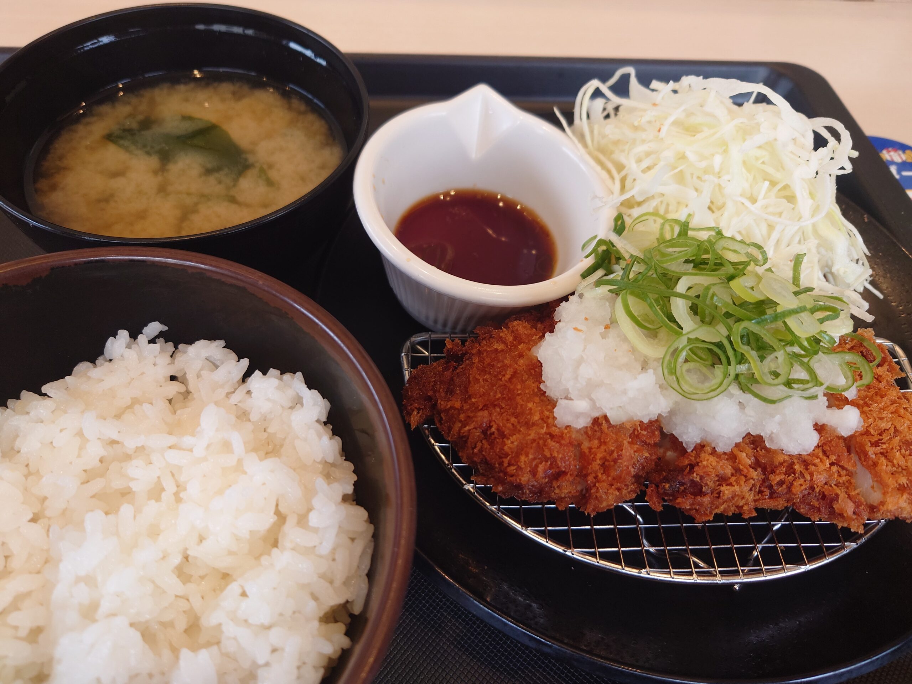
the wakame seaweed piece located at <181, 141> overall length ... 4cm
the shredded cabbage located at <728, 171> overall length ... 11cm
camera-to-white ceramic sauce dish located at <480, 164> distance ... 22cm
